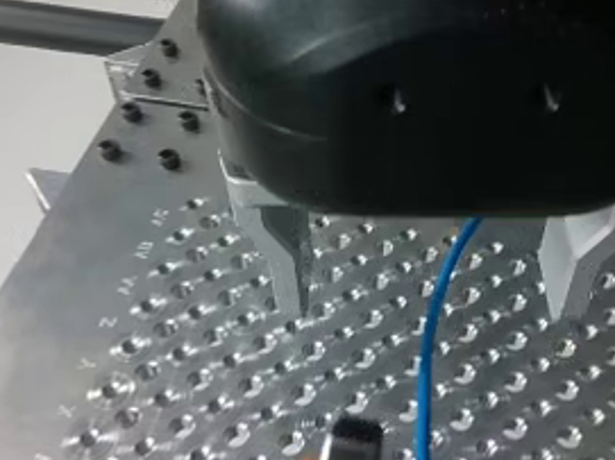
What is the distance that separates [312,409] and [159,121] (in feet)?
0.609

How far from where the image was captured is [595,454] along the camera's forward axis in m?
0.239

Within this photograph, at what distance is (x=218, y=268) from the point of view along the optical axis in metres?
0.302

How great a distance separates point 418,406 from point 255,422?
0.197 ft

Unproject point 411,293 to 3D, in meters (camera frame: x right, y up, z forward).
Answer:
(0.044, -0.027, 0.291)

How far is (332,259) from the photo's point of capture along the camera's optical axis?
12.00 inches

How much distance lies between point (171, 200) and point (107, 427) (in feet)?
0.377

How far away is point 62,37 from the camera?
0.491 m

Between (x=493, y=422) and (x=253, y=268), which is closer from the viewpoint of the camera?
(x=493, y=422)

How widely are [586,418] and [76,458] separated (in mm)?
186

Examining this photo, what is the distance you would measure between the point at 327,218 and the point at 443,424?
114mm

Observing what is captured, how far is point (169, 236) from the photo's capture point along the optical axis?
31.5 cm

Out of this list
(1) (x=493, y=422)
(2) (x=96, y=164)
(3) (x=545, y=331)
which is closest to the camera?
(1) (x=493, y=422)

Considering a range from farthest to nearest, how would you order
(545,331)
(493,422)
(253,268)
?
(253,268) → (545,331) → (493,422)

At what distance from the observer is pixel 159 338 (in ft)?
0.914

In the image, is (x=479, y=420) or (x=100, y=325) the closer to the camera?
(x=479, y=420)

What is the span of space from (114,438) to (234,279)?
0.263 ft

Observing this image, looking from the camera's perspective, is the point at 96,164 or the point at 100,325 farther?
the point at 96,164

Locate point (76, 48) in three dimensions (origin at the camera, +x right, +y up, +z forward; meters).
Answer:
(-0.155, 0.122, 0.494)

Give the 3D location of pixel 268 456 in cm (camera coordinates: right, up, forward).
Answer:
(-1.4, -8.0, 24.3)

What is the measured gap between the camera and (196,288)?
0.967 feet

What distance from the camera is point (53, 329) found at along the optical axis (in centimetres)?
28.3

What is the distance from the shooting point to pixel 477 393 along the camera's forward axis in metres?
0.257
